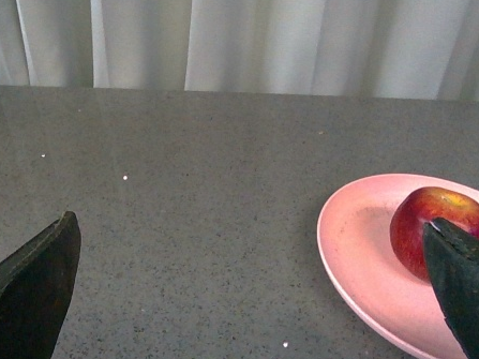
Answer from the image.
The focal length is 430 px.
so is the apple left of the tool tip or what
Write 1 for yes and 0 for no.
0

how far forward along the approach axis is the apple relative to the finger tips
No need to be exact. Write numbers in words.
twenty-one centimetres

